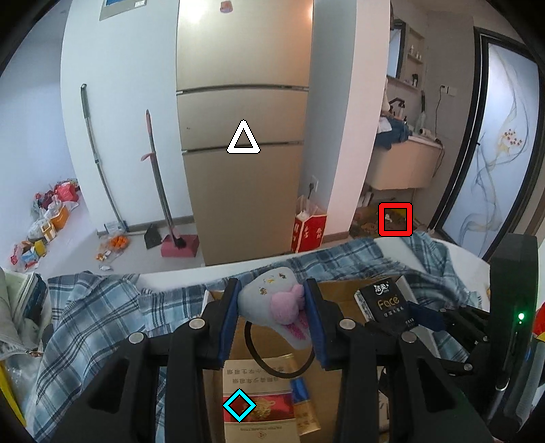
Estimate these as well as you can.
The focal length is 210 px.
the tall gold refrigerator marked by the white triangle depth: 78.1 cm
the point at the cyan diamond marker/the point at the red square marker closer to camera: the point at the cyan diamond marker
